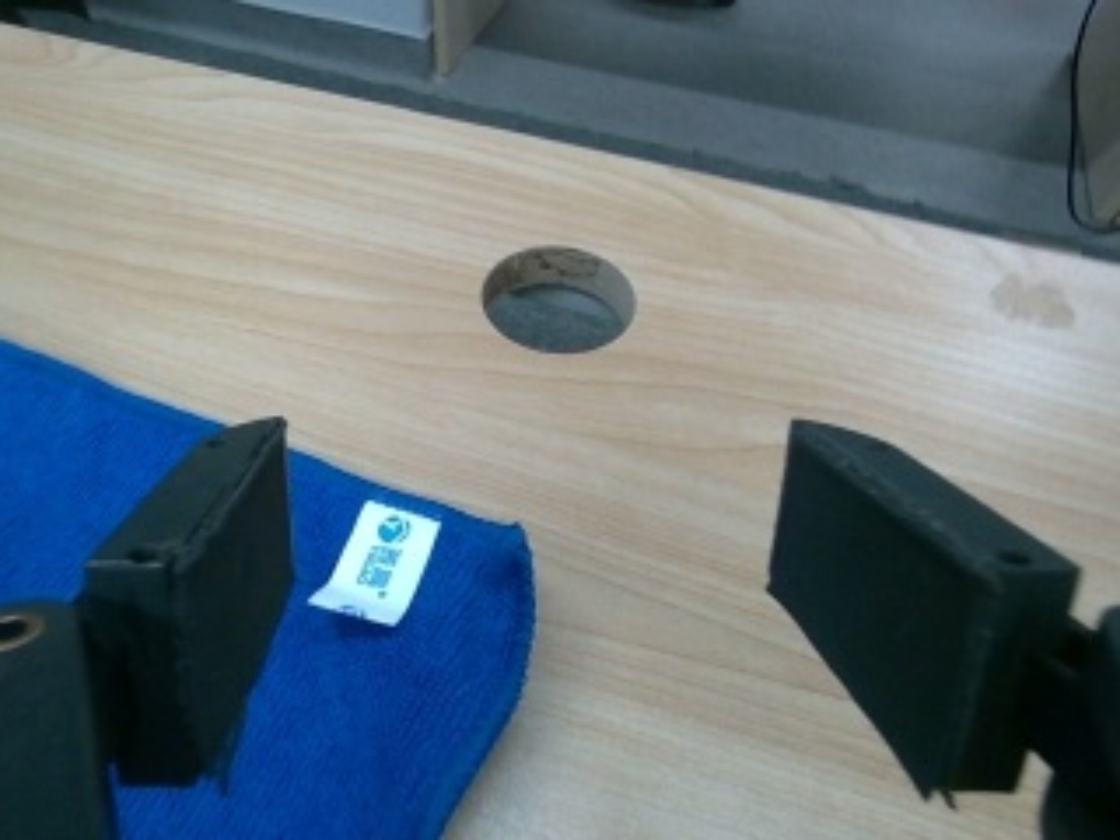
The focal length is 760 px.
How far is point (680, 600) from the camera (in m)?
0.186
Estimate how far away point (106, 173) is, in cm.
29.0
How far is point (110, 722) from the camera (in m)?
0.063
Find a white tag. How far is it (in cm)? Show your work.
Pixel: (369, 589)
Edges: (352, 615), (404, 512)
Size in the image = √((404 − 352)² + (615 − 512)²) = 115 px
True size ≈ 2.9 cm
Depth = focal length × true size ÷ size in the image = 760 × 2.9 ÷ 115 = 19.2 cm
